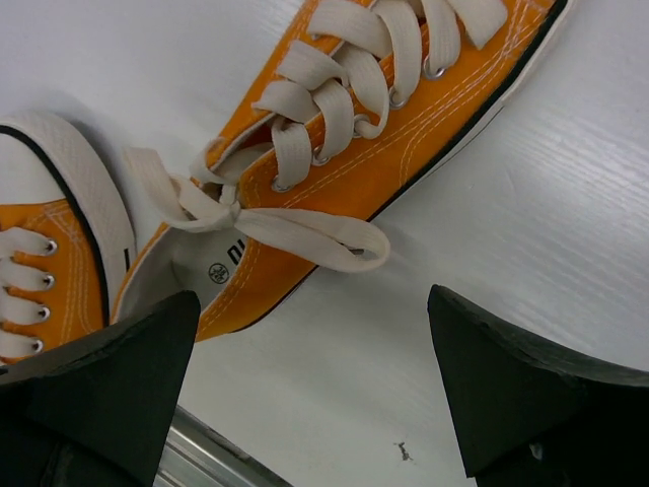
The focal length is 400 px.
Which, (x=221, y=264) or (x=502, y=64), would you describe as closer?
(x=502, y=64)

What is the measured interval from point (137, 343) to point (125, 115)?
6.59 inches

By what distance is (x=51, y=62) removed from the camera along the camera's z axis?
0.226m

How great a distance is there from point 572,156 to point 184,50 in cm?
19.0

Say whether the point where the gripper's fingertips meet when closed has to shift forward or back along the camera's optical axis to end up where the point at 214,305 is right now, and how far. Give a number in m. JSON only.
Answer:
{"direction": "forward", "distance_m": 0.019}

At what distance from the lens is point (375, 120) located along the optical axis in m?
0.138

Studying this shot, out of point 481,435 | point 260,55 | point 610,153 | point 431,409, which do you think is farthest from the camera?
point 431,409

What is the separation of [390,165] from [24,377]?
0.406ft

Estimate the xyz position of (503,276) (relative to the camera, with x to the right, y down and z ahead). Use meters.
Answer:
(0.083, 0.014, 0.187)

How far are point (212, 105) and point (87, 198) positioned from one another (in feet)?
0.266

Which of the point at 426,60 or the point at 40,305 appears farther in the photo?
the point at 40,305

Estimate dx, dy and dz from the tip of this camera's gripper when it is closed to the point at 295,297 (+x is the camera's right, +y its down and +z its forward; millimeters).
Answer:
(-12, 9, 71)

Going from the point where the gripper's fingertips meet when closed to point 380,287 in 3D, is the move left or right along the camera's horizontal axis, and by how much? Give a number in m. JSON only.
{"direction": "right", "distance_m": 0.033}

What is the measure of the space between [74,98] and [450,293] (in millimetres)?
232

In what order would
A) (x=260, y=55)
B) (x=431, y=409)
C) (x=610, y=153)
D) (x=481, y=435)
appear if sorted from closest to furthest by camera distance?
(x=481, y=435) < (x=610, y=153) < (x=260, y=55) < (x=431, y=409)

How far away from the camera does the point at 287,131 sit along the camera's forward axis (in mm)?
129

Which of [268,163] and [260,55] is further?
[260,55]

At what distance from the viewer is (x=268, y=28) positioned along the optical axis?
18.8 centimetres

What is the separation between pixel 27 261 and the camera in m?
0.197

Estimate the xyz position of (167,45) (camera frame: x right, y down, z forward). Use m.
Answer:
(-0.082, -0.103, 0.204)

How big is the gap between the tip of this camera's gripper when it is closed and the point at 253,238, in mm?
31

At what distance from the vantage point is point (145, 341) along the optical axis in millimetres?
106

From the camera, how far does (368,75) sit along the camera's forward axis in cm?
12.9

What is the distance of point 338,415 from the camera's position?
23.2 cm

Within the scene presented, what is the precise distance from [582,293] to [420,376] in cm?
8.8

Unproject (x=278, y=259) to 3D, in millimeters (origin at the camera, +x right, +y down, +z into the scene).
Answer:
(-20, 5, 164)

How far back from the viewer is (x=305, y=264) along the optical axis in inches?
6.78
